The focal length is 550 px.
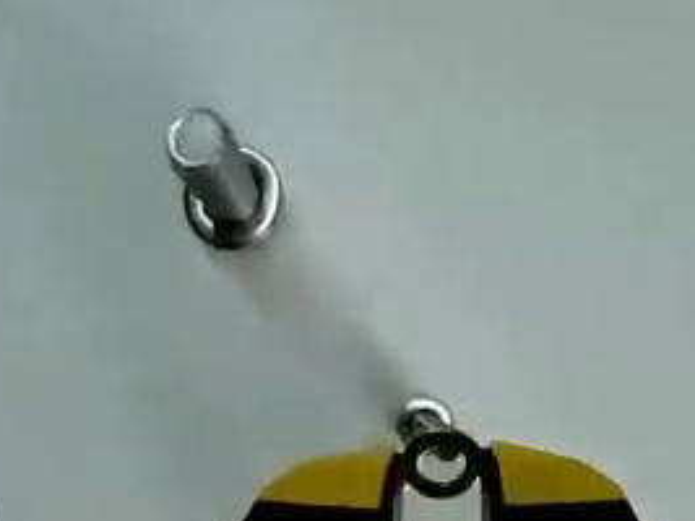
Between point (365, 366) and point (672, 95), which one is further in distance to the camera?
point (672, 95)

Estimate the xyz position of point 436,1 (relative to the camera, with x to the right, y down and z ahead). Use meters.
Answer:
(0.038, -0.118, 0.230)

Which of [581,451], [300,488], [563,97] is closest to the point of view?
[300,488]

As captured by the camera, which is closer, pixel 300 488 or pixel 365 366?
pixel 300 488

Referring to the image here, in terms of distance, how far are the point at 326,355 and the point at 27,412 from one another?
12.8 cm

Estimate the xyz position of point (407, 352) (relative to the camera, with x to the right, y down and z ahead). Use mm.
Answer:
(21, 34, 199)

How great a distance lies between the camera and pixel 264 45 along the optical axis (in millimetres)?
225

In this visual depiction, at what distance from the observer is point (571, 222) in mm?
208

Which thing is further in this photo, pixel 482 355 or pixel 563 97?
pixel 563 97

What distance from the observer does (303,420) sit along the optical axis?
0.194 m

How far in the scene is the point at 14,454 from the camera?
0.620 feet

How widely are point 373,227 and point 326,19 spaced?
0.098 meters

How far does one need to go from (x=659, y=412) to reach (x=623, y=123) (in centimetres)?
12.7

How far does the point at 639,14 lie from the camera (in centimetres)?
23.0

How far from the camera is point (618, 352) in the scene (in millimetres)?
197

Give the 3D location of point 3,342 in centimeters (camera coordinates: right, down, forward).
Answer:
(-14.6, 3.7, 19.9)

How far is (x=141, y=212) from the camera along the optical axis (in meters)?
0.210

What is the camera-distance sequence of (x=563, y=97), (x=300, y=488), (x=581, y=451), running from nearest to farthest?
(x=300, y=488) < (x=581, y=451) < (x=563, y=97)

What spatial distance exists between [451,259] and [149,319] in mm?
118

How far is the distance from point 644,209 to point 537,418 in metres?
0.099

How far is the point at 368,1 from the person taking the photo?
0.753 ft

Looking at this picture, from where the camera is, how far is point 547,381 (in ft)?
0.643

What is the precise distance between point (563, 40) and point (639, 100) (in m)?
0.045
